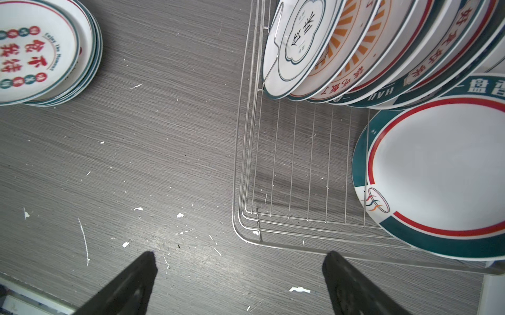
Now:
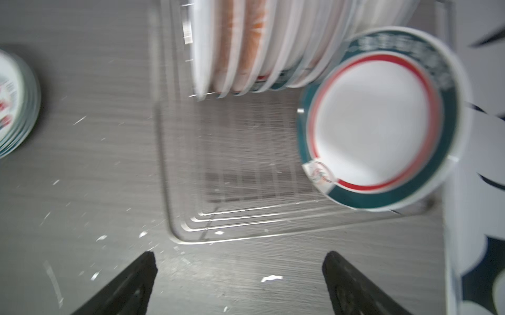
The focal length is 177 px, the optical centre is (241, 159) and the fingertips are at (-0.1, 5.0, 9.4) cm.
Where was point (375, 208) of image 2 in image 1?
[442, 254]
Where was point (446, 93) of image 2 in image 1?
out of view
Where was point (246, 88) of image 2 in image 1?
[328, 98]
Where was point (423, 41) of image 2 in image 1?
out of view
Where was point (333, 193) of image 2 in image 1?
[386, 224]
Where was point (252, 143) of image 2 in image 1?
[306, 152]
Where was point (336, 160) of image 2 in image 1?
[396, 192]
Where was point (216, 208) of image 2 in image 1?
[258, 208]
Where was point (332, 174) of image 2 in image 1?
[387, 205]
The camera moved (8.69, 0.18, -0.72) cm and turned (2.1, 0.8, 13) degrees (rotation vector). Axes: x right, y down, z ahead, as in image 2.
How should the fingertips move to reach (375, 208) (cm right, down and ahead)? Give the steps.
Same point in image 1: (442, 254)
Lens distortion: small
Without the rotation = (442, 254) rotated by (-2.1, -0.8, -13) degrees = (456, 213)
Parallax in x = 456 - 375 = 81 px
Pixels from centre = 456 - 241 = 215 px
Depth = (focal length * move right - pixels from centre * move ahead) / parallax = (177 * 8.69 - 215 * (-0.72)) / 81 = (1538.13 - (-154.8)) / 81 = 1692.93 / 81 = 20.9 cm
Right of the camera ≈ 16.0 cm
Down from the camera ≈ 5.5 cm
From the fingertips = (right, down, depth) - fingertips = (16.0, 5.5, 20.9) - (-0.1, 5.0, 9.4) = (16.1, 0.5, 11.5) cm
Between the fingers? no
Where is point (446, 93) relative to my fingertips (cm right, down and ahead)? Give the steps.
Same point in image 1: out of view, so can't triangulate
Estimated depth ≈ 15.4 cm
Right of the camera ≈ 17.9 cm
Down from the camera ≈ -5.5 cm
From the fingertips = (right, down, depth) - fingertips = (17.9, -5.5, 15.4) - (-0.1, 5.0, 9.4) = (18.0, -10.5, 6.0) cm
Between the fingers? no
